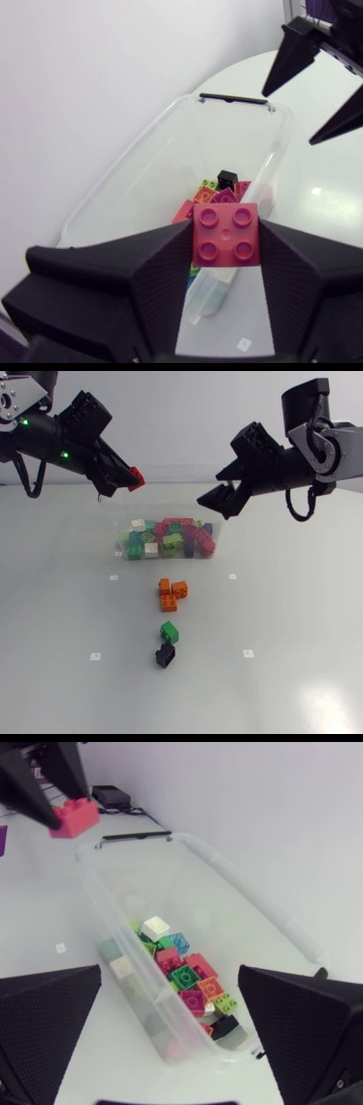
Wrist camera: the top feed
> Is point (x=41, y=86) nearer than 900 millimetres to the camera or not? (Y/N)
Y
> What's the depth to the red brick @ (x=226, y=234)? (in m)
Approximately 0.094 metres.
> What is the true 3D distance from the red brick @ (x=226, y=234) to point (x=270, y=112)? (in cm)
I get 22.6 centimetres.
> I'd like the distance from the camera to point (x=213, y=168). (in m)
Point (x=213, y=168) sits about 0.425 metres away.
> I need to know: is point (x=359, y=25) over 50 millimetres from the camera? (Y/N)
Y
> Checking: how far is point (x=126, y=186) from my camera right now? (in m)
Roughly 0.309 metres.
